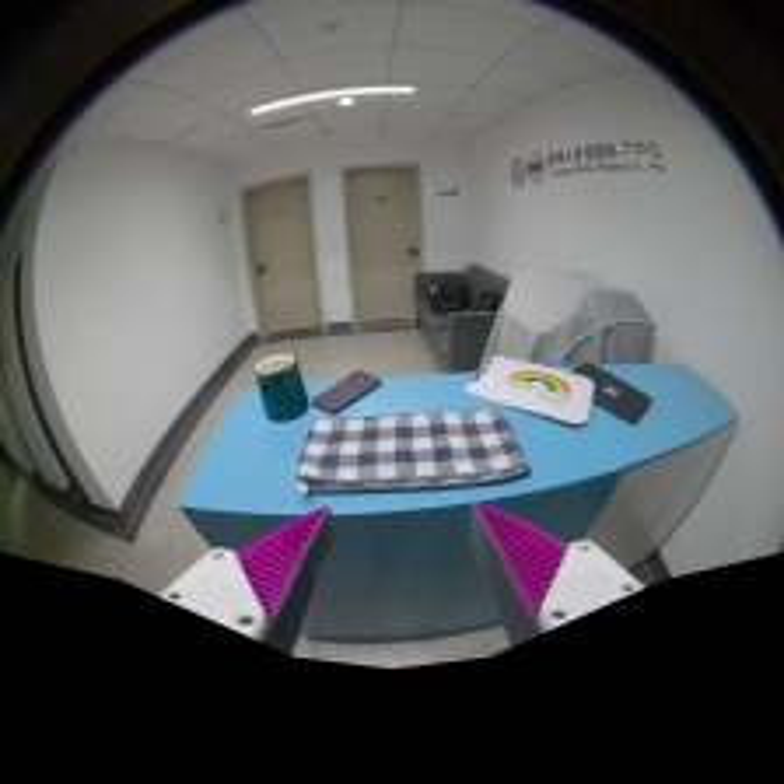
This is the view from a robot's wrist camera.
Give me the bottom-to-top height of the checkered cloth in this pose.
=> About 2.5 cm.
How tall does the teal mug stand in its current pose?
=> About 11.4 cm.
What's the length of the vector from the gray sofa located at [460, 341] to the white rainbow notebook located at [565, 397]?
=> About 142.6 cm.
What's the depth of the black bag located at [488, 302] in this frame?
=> About 238.9 cm.
